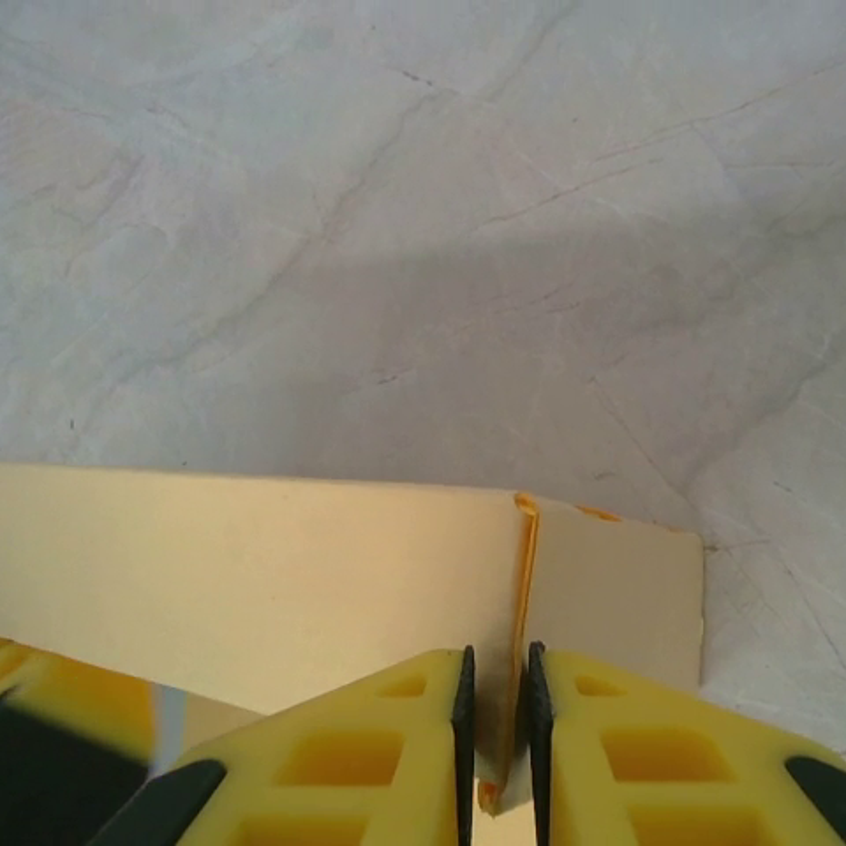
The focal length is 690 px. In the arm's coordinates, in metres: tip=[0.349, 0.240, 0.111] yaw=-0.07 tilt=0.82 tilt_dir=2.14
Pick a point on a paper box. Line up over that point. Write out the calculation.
Paper box: at (256, 564)
Spot straight below the gripper: (503, 686)
Offset right in the image ≈ -0.047 m
Offset up in the image ≈ 0.016 m
Image right, in the arm's axes = (cos(yaw), sin(yaw)) = (cos(-0.07), sin(-0.07)) = (0.998, -0.070)
Image up, in the arm's axes = (-sin(yaw), cos(yaw)) = (0.070, 0.998)
Move = offset right × image right + offset up × image up = -0.047 × (0.998, -0.070) + 0.016 × (0.070, 0.998) = (-0.046, 0.019) m
New position = tip + move = (0.349, 0.240) + (-0.046, 0.019) = (0.303, 0.259) m
Distance to move = √((-0.046)² + 0.019²) = 0.050 m
Lined up to begin with (within 0.02 m)? 0.050 ≥ 0.02, so no
